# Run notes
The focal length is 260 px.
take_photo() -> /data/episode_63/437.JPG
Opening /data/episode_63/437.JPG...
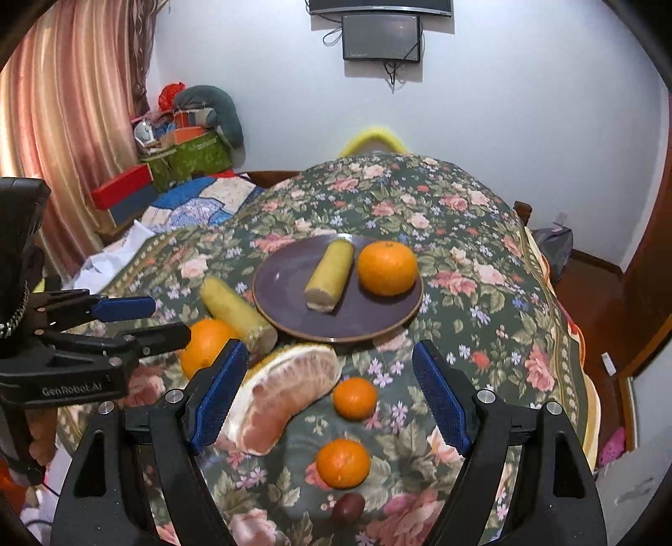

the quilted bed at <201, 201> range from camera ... 892 mm
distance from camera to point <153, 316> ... 248 mm
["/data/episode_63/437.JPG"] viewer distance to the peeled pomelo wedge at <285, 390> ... 181 mm
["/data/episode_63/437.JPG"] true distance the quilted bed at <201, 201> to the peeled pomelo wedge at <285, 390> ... 930 mm
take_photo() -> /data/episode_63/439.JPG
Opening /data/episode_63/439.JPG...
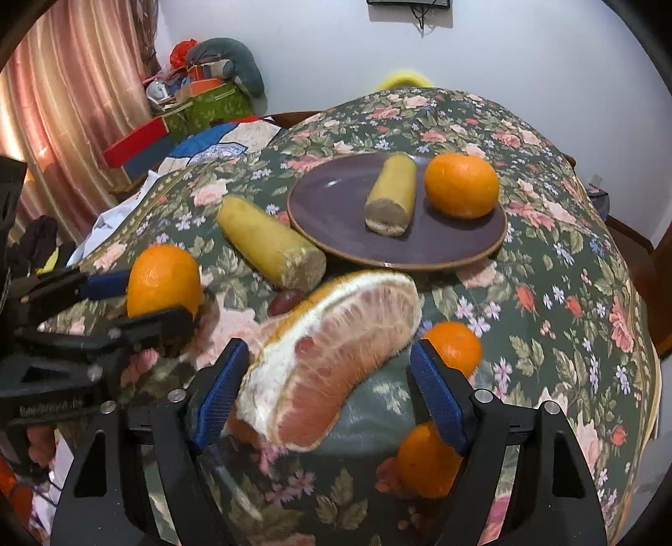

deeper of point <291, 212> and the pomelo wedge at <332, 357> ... point <291, 212>
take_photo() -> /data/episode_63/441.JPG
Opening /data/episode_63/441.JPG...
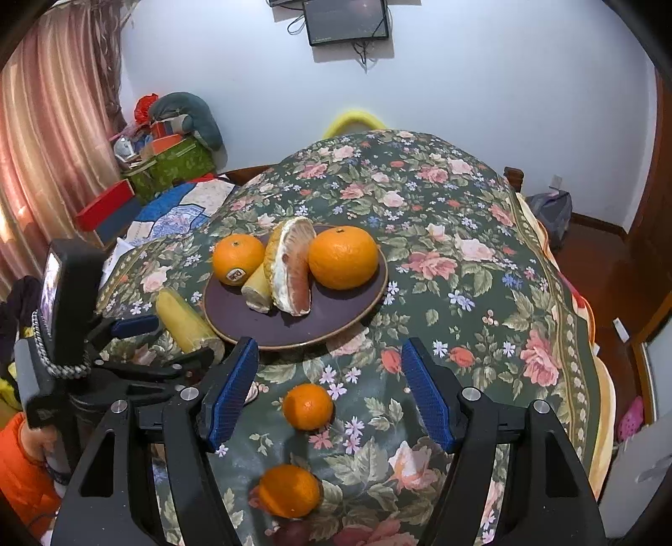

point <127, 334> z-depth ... 192 mm
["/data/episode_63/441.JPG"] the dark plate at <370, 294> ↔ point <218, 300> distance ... 156 mm
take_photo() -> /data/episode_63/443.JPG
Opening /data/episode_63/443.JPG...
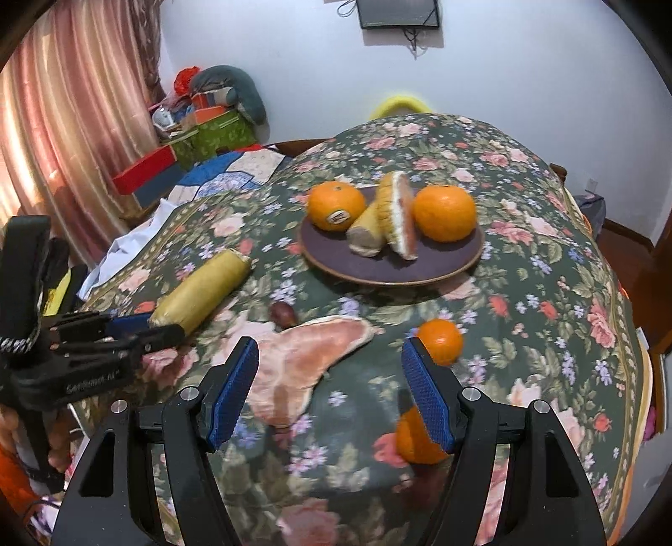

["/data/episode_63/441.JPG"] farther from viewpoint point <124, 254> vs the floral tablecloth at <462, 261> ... point <124, 254>
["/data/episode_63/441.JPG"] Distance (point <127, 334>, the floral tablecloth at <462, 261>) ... 363 mm
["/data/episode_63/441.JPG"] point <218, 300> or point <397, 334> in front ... point <397, 334>
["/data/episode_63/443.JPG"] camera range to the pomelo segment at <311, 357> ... 166 mm
